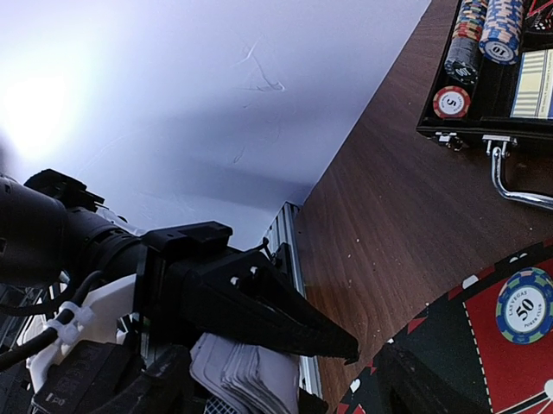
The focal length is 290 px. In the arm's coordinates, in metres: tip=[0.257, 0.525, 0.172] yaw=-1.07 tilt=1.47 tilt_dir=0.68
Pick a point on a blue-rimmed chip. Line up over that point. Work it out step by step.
Blue-rimmed chip: pixel (524, 299)
Spot straight below the gripper: (488, 378)
Error right in the picture ≈ 0.051 m
Error up in the picture ≈ 0.022 m
Picture right, in the arm's axes = (cos(yaw), sin(yaw)) = (cos(-1.07), sin(-1.07)) = (0.480, -0.877)
Picture up, in the arm's axes = (-sin(yaw), cos(yaw)) = (0.877, 0.480)
Move = error right * picture right + error up * picture up = 0.051 * (0.480, -0.877) + 0.022 * (0.877, 0.480) = (0.044, -0.034) m
Goal = tip + move = (0.257, 0.525) + (0.044, -0.034) = (0.301, 0.491) m
Length of the move = sqrt(0.044^2 + (-0.034)^2) = 0.056 m
Lined up already (within 0.02 m)? 0.056 >= 0.02, so no
